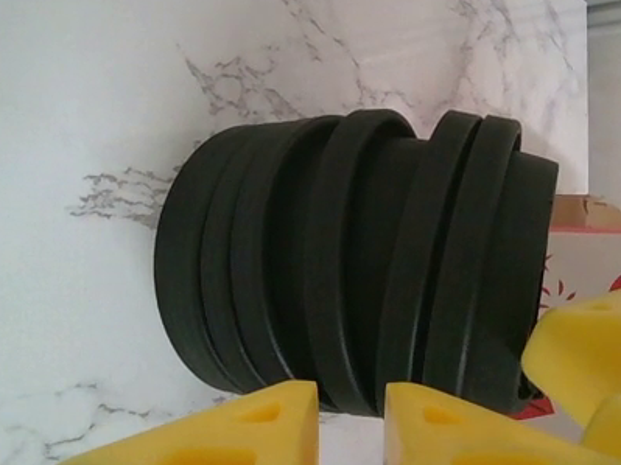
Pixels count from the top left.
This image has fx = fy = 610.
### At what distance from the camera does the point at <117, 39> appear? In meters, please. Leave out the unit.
0.163

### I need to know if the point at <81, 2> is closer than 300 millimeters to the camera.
yes

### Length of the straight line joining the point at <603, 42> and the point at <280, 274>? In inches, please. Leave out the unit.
24.4

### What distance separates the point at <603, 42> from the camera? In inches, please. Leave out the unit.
25.0

